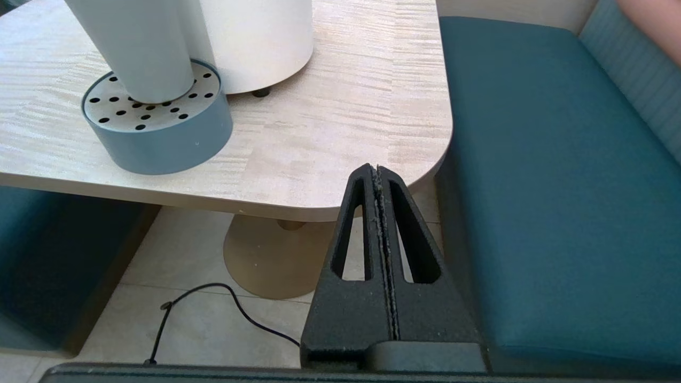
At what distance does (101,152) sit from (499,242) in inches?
24.86

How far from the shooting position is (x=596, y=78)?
1015 mm

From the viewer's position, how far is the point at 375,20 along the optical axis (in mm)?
534

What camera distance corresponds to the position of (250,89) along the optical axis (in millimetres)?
375

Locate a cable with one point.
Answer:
(233,295)

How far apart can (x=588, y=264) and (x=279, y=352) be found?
0.74 m

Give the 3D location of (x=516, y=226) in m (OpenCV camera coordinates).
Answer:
(0.340, 0.067, 0.665)

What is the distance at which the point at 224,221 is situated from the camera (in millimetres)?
1173

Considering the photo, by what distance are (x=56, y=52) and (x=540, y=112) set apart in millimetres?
1000

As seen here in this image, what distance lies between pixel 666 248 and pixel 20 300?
126.4 cm

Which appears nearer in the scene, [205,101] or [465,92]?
[205,101]

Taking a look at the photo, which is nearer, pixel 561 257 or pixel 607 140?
pixel 561 257

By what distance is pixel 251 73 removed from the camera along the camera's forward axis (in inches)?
14.32

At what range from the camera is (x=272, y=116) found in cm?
37.3

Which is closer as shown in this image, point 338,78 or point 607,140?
point 338,78

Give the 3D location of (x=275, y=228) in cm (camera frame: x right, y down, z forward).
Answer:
(-21.6, 12.3, 114.1)

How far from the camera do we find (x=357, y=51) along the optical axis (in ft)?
1.54

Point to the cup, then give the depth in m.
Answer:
(138,47), 0.265 m

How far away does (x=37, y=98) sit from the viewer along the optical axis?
15.12 inches
